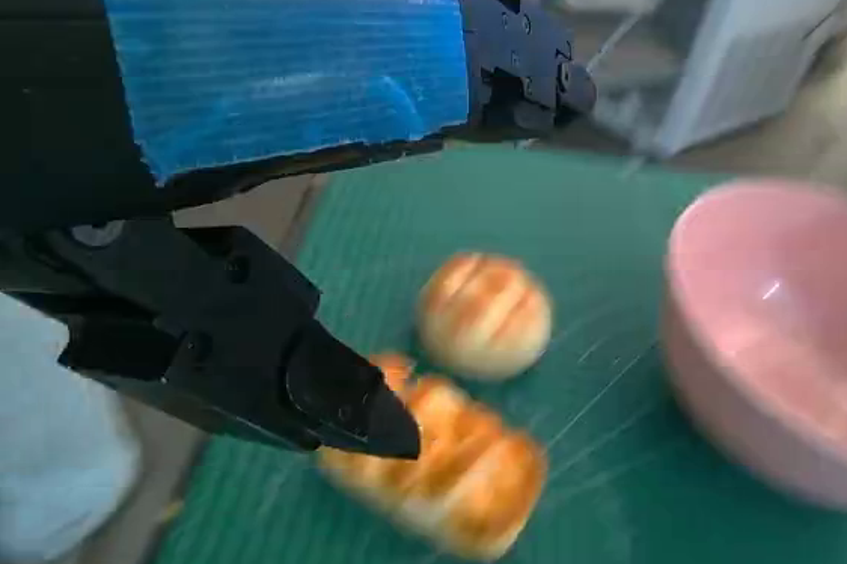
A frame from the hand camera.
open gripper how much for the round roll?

3.1 inches

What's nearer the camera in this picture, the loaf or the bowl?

the loaf

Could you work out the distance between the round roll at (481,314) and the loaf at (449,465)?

3.5 inches

